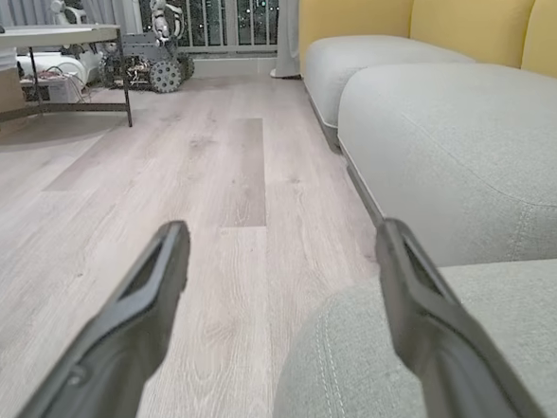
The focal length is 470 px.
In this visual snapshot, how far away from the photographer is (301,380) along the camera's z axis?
354 millimetres

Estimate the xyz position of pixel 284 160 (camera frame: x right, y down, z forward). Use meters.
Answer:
(0.025, -0.177, 1.758)

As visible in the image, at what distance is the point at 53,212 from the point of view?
1.39 m

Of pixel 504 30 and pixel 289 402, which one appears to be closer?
pixel 289 402

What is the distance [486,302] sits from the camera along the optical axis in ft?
1.20

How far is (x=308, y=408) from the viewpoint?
328 mm

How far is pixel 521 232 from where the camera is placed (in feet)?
1.96

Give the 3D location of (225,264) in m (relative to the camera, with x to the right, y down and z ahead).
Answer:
(-0.120, 0.128, 1.117)

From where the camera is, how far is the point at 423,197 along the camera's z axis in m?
0.82

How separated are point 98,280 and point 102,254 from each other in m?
0.12

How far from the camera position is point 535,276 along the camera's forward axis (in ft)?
1.29

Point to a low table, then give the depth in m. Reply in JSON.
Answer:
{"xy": [28, 38], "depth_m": 1.875}

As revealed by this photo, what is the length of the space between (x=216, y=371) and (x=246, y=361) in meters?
0.05

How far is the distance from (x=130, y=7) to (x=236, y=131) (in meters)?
1.92

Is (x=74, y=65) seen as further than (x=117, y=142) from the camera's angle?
Yes

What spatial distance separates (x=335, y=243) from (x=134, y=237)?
1.686 feet

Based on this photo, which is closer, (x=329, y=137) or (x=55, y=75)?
(x=329, y=137)

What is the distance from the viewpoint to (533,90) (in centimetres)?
105.6
